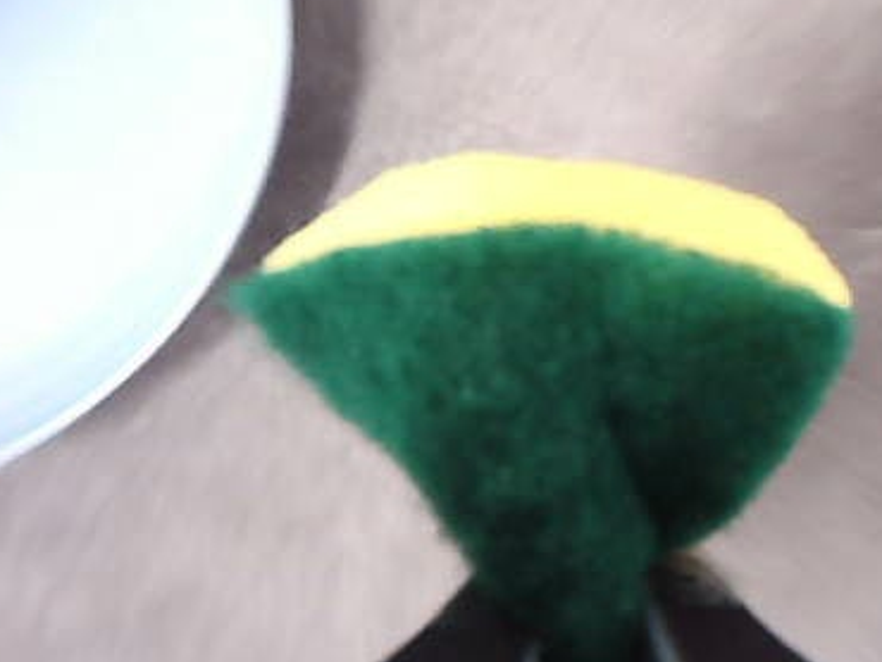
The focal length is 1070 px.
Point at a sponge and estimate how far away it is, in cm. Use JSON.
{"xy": [585, 346], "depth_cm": 9.8}
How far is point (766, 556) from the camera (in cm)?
24.5
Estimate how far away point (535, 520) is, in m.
0.098
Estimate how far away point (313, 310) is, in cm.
10.0
